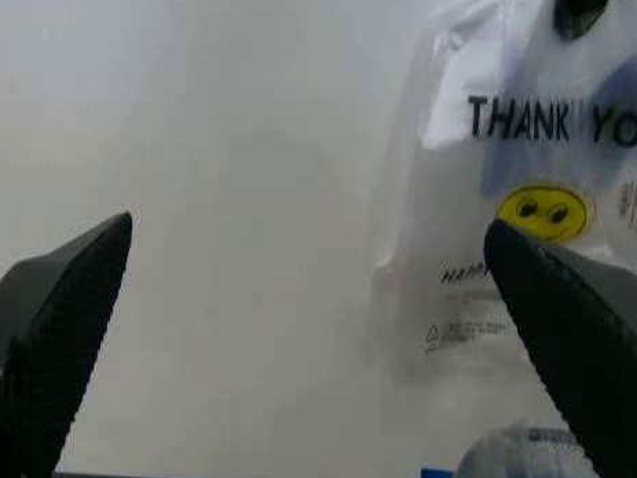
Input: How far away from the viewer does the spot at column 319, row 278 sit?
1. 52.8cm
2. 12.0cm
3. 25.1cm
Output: 1
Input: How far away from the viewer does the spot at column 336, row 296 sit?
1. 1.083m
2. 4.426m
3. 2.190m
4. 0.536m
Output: 4
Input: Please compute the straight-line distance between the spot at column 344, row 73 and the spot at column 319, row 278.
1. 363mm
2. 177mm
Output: 2
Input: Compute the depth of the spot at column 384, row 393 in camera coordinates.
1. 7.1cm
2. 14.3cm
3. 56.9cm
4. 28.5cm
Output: 3
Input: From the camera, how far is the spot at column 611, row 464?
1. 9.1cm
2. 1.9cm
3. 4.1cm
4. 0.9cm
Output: 1
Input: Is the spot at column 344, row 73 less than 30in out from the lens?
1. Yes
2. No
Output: 1
